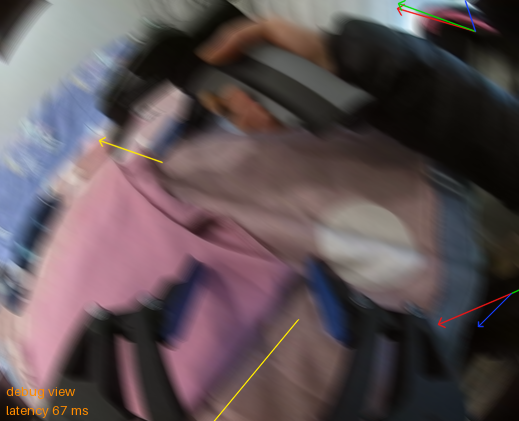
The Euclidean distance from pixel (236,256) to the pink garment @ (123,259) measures 11 cm.
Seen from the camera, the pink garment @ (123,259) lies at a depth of 15 cm.
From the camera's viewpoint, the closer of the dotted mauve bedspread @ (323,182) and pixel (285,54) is pixel (285,54).
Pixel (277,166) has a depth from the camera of 16 cm.
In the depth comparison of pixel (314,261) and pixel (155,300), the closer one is pixel (155,300).
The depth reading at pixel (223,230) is 14 cm.
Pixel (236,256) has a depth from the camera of 13 cm.
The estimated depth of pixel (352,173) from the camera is 15 cm.
